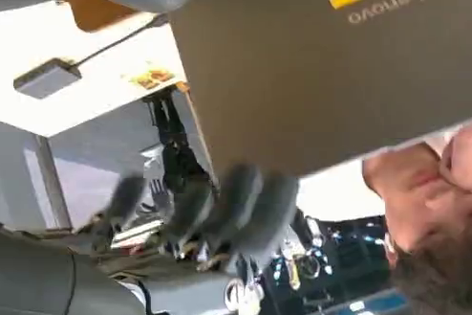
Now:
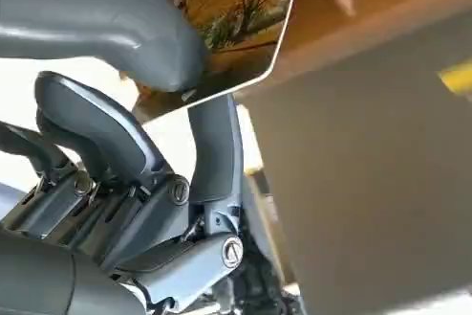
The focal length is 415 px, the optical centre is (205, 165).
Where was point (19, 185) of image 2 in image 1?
out of view
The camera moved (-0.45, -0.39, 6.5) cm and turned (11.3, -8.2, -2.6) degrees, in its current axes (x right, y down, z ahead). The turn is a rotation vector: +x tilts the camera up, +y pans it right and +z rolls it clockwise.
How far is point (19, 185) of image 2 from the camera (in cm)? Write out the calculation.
In image 1: out of view, so can't triangulate
Depth by eye ≈ 50.0 cm
